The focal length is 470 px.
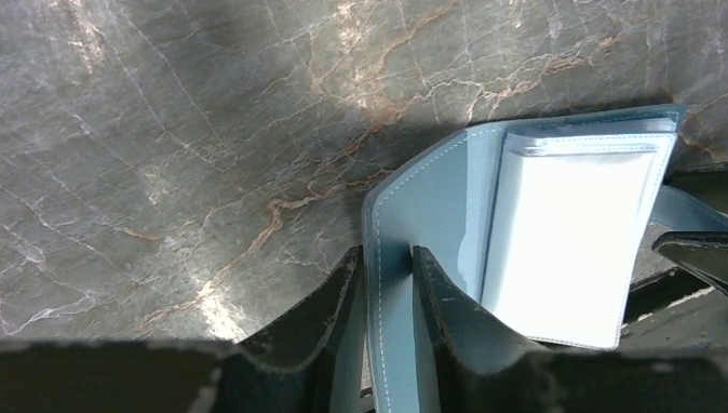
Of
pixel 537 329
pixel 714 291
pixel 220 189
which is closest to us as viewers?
pixel 220 189

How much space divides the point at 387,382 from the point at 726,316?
29.2 centimetres

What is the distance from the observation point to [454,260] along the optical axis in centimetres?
17.4

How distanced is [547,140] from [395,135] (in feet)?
0.17

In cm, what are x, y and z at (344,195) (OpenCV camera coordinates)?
(-0.7, -0.4, 16.1)

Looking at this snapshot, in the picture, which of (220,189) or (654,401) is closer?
(654,401)

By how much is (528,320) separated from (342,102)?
0.12 metres

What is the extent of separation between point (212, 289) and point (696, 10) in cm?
20.5

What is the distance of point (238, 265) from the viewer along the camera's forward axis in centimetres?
16.3

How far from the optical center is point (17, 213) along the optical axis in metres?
0.13

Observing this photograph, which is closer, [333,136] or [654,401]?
[654,401]

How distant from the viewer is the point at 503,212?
176mm

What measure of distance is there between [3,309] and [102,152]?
60 mm

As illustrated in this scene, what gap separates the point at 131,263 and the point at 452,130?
0.11 metres

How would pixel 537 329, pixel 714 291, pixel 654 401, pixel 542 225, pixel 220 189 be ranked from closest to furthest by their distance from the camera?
pixel 654 401 → pixel 220 189 → pixel 542 225 → pixel 537 329 → pixel 714 291

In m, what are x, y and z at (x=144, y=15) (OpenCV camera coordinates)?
(-0.053, -0.046, 0.116)

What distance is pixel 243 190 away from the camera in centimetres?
14.9

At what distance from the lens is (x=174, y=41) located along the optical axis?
121mm

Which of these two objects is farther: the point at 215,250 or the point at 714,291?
the point at 714,291

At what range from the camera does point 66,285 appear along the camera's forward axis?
14.7 centimetres

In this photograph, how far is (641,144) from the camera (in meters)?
0.16

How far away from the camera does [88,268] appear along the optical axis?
0.15 m

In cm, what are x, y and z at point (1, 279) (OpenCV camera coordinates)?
(-10.3, 2.1, 14.0)
